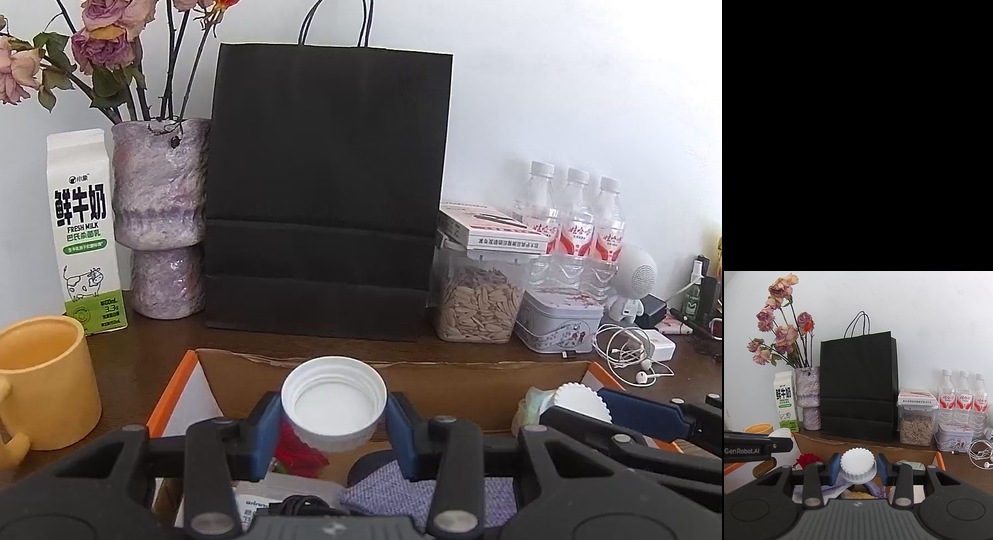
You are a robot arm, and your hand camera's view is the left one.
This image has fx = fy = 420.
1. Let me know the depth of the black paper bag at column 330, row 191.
43.0 cm
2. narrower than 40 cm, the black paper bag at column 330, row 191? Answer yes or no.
Yes
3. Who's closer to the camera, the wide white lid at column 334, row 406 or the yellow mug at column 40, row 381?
The wide white lid
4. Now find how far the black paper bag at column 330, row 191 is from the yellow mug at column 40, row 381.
33.0 cm
